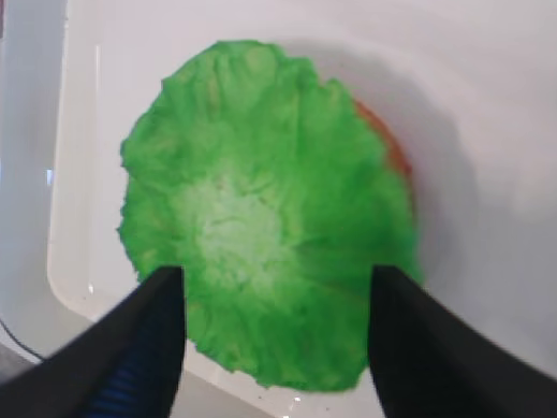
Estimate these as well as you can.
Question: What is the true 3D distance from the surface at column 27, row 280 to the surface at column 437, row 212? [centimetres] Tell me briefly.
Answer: approx 19.6 cm

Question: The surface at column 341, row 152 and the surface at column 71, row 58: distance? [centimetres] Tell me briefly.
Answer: Somewhere around 14.4 cm.

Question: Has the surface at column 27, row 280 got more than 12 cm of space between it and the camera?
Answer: yes

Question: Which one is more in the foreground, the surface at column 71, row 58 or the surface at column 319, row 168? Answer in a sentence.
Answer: The nearer one is the surface at column 319, row 168.

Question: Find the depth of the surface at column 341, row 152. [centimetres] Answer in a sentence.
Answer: I'd estimate 14.8 cm.

